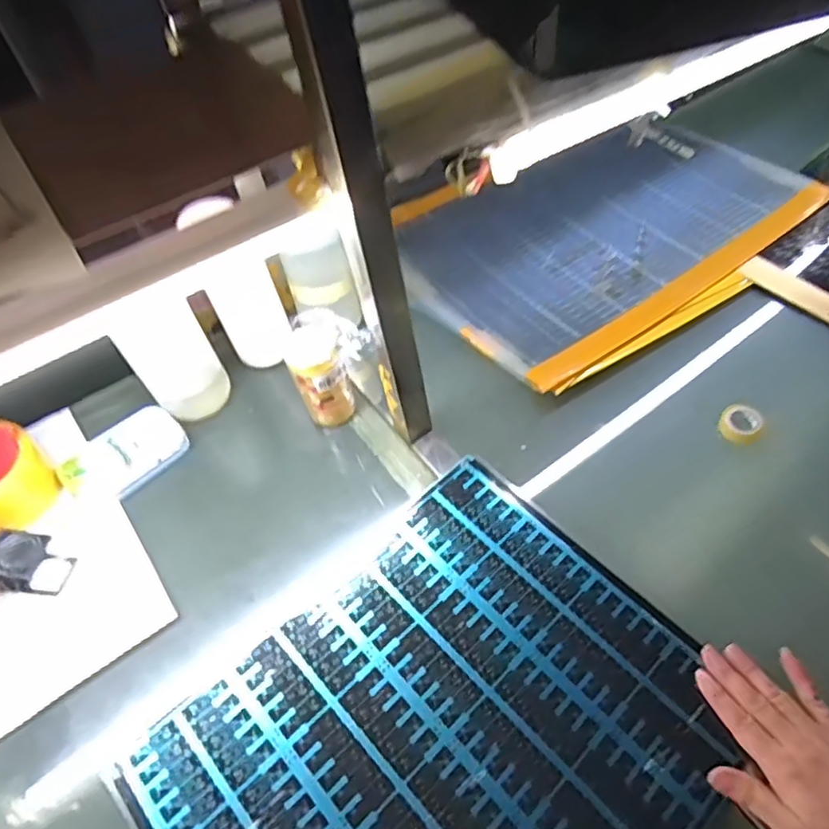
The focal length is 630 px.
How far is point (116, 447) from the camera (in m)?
0.613
